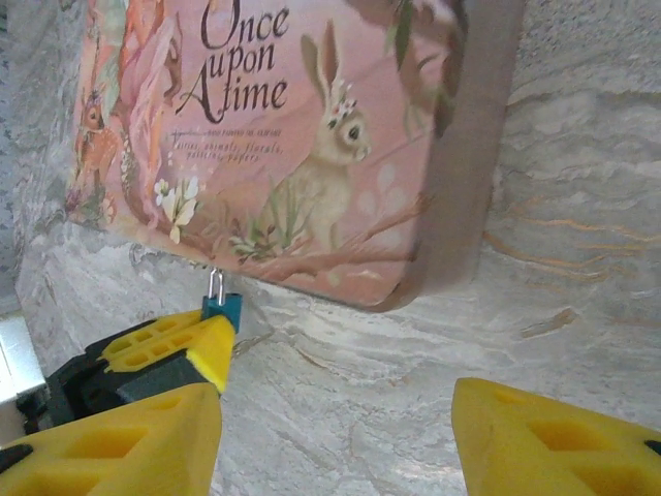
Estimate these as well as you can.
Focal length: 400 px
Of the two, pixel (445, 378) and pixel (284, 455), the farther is pixel (284, 455).
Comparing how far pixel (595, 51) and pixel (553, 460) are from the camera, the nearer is pixel (553, 460).
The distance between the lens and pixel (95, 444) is 71mm.
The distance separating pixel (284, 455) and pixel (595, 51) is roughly 276mm.
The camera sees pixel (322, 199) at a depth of 143mm.
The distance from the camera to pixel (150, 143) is 206mm.
